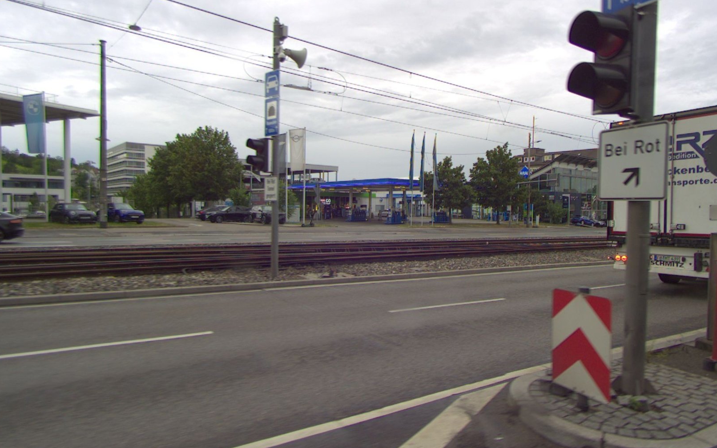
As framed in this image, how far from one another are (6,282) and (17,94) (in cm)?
3317

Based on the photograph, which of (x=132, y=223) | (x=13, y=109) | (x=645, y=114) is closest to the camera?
(x=645, y=114)

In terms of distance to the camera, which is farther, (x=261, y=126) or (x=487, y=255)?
(x=487, y=255)

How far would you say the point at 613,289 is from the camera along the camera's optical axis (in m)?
10.3

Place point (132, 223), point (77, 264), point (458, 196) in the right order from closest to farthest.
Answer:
point (77, 264)
point (132, 223)
point (458, 196)

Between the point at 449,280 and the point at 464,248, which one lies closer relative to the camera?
the point at 449,280

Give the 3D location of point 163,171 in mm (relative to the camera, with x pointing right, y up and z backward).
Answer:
(-26604, 6861, -60274)

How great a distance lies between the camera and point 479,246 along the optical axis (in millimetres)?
19273

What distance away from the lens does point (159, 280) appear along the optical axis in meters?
9.33

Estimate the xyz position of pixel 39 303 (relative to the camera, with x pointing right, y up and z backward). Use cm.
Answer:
(-533, -128, -748)

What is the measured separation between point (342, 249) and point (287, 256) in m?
2.52

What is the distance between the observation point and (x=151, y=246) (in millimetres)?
15248

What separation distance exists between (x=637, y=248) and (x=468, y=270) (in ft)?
15.9

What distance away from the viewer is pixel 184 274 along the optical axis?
33.1ft

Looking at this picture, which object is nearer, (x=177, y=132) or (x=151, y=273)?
(x=151, y=273)

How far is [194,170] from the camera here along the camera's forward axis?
58077 millimetres

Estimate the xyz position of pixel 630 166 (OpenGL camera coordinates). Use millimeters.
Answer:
(2233, 452, -3541)

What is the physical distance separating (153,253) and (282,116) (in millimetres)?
5756

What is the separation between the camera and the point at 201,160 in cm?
5514

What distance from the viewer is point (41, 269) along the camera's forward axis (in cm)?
949

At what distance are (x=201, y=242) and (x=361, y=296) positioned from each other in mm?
10951

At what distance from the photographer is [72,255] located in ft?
39.1

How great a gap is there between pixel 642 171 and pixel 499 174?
55.5 metres
